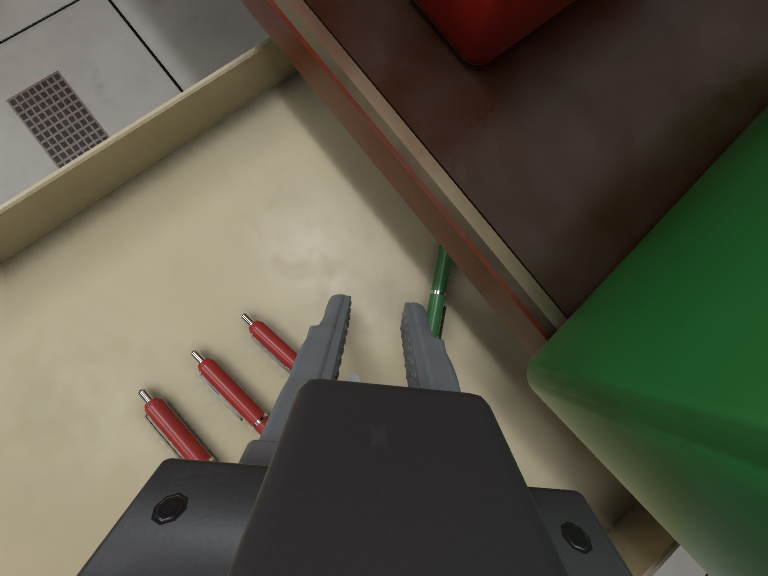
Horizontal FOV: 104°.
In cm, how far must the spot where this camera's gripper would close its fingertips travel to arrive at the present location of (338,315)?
3.3

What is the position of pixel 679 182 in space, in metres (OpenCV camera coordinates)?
(0.125, -0.045, 0.128)

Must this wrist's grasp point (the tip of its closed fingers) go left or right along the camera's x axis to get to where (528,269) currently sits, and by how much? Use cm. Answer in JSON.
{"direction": "right", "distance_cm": 6.1}

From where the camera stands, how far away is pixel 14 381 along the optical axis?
0.181m

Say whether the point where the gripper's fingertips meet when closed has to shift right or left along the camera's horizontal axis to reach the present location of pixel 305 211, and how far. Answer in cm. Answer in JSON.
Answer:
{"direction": "left", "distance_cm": 4.9}

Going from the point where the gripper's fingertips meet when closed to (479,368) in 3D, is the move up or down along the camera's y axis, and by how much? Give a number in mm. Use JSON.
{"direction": "down", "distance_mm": 41}

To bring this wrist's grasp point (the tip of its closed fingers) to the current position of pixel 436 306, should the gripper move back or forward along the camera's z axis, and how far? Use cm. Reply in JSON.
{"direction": "forward", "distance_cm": 2.7}

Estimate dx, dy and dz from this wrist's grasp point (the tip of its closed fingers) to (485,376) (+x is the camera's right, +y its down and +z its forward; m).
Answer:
(0.072, 0.046, 0.035)

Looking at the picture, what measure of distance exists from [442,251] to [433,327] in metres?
0.051

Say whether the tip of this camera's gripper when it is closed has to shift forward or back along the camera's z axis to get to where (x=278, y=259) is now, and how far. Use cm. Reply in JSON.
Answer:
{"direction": "forward", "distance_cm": 3.3}

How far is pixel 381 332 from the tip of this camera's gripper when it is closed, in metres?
0.036

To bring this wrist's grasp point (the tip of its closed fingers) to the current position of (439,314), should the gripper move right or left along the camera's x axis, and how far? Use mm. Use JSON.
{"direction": "right", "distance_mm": 40}

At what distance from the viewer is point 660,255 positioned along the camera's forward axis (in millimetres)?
101

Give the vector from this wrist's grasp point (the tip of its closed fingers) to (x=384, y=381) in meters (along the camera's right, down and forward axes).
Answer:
(0.005, 0.048, 0.029)

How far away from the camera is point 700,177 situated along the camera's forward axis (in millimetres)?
127

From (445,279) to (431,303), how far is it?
18 millimetres

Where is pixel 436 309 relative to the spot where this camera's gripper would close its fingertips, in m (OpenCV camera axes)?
(0.038, 0.000, 0.027)

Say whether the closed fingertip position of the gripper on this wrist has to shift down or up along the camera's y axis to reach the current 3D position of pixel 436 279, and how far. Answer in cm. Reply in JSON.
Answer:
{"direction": "up", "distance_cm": 1.9}

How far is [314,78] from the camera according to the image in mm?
139
